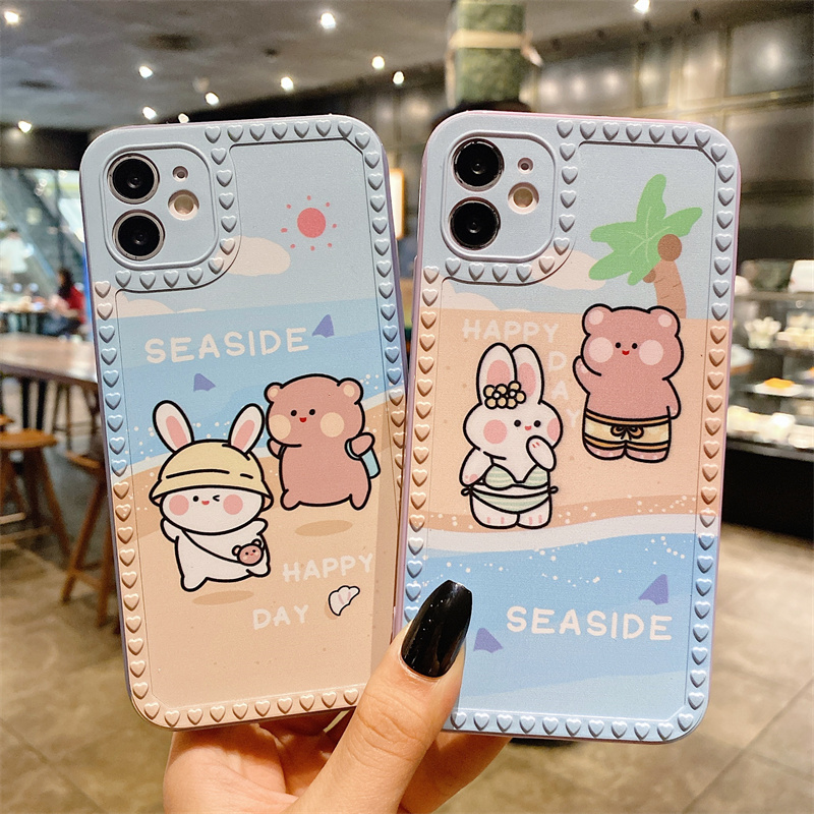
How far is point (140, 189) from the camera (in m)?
0.209
